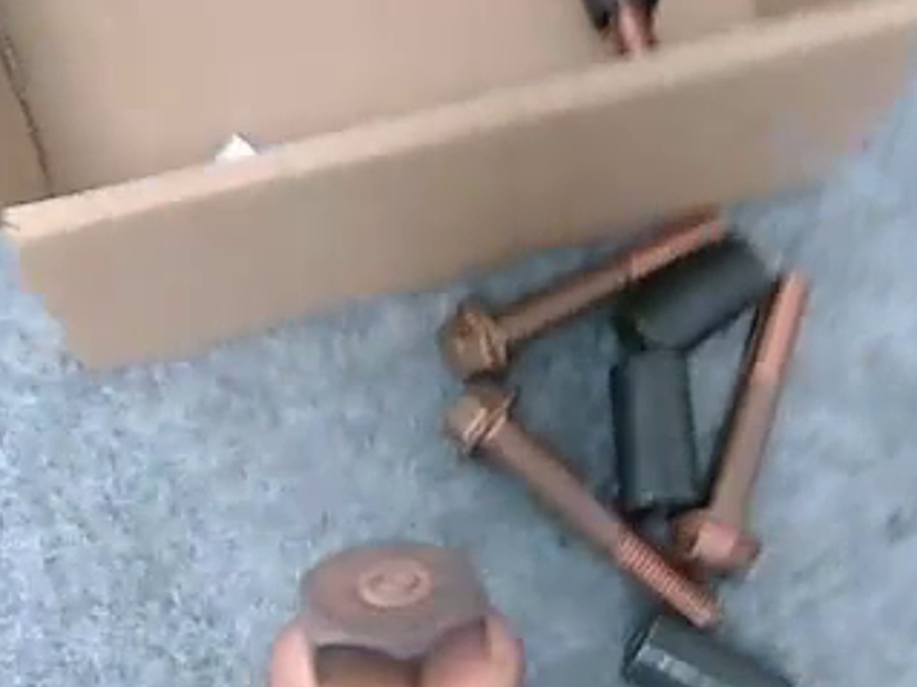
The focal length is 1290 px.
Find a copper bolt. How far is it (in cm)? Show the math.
Location: (484, 429)
Opposite edges: (461, 398), (682, 616)
Size in pixels = sqrt((682 - 461)^2 + (616 - 398)^2) = 310 px
True size: about 6.9 cm
Distance = focal length * true size / size in pixels = 1290 * 6.9 / 310 = 28.7 cm
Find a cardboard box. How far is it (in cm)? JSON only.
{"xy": [349, 4], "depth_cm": 32.7}
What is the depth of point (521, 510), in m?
0.299
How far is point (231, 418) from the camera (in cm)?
30.2
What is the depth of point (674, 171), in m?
0.288
